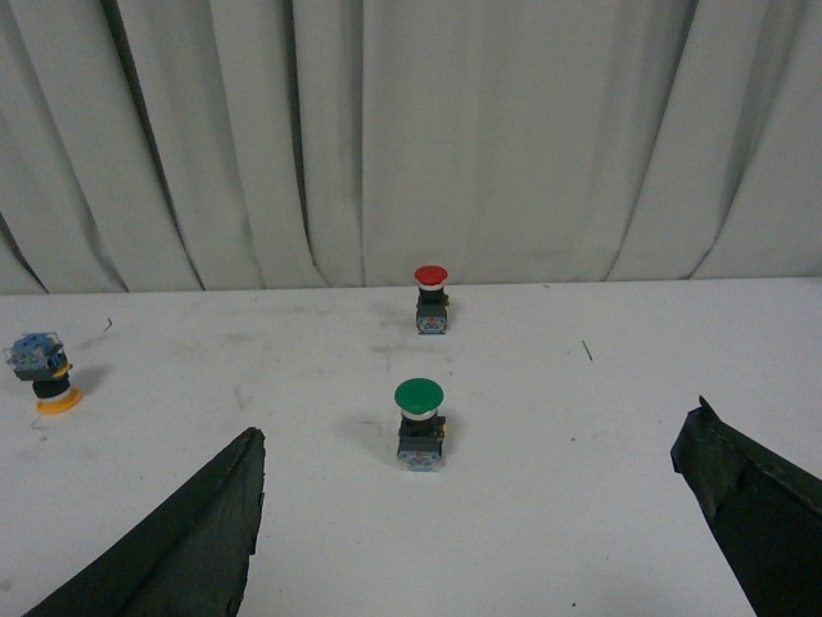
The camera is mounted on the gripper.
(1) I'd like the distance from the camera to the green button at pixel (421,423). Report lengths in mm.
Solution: I'd estimate 401 millimeters.
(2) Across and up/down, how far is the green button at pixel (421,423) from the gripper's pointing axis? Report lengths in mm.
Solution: It's 1 millimeter to the left and 205 millimeters down in the gripper's frame.
